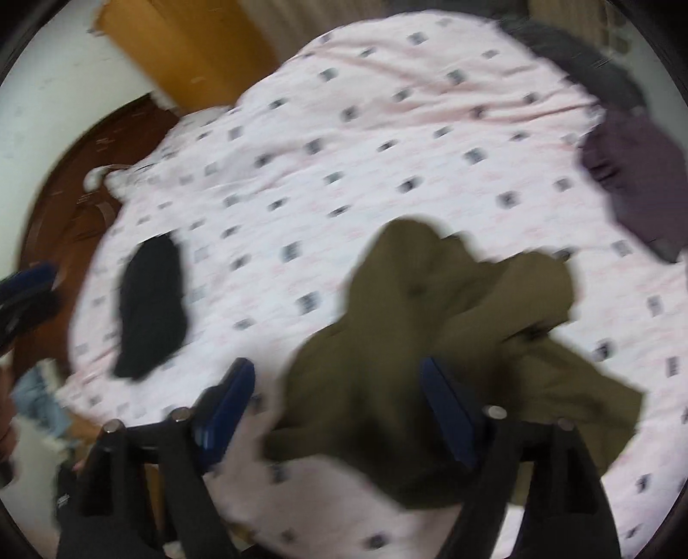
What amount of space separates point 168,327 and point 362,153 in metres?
0.59

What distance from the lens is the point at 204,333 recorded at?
49.7cm

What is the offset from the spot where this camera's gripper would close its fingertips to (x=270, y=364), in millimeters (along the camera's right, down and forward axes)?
(-112, 91, 281)

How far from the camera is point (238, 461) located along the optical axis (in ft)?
1.14

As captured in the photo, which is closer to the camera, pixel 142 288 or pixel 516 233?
pixel 516 233

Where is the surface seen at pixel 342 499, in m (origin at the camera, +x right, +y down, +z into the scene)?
(0.007, 0.278, 0.263)

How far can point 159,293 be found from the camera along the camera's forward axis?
0.53 m

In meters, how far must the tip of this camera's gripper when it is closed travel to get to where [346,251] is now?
0.33

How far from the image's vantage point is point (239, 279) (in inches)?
20.45

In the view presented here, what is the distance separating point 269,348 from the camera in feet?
1.40

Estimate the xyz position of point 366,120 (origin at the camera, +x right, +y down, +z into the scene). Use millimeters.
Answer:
(68, -400, 541)

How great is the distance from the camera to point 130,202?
30.36 inches

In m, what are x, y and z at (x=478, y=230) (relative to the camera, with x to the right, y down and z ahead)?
(0.213, -0.086, 0.352)

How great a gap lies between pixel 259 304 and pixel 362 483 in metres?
0.35

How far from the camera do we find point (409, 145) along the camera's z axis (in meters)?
0.50

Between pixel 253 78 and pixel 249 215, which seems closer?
pixel 249 215

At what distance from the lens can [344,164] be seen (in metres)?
0.55

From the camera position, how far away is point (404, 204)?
1.406ft

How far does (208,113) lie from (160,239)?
97.3cm

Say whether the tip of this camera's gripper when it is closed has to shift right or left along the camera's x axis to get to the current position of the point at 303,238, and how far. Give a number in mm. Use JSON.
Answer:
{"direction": "left", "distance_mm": 66}

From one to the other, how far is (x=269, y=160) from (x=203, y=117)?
923 mm

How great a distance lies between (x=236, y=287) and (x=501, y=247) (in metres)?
0.49

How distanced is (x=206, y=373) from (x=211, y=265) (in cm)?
25.4

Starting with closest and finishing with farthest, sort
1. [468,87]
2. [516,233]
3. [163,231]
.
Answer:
[516,233] → [468,87] → [163,231]

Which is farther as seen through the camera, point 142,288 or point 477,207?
point 142,288

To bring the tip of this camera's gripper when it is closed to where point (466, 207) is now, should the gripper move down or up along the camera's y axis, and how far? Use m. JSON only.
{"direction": "up", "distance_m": 0.164}

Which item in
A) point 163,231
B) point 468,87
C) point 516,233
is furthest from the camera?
point 163,231
